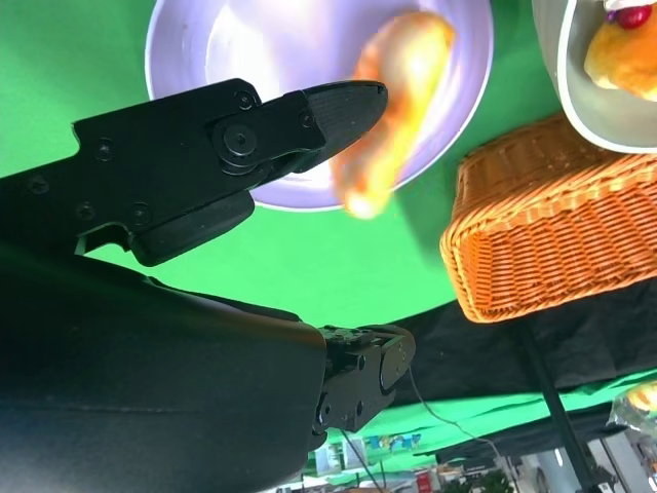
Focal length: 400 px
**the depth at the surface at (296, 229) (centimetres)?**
33.7 centimetres

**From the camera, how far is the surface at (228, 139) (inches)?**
3.0 inches

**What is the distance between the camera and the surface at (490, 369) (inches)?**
29.0 inches

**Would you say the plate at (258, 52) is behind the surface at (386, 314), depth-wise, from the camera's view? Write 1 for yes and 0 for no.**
0

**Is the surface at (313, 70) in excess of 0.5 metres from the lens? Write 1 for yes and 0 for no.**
0

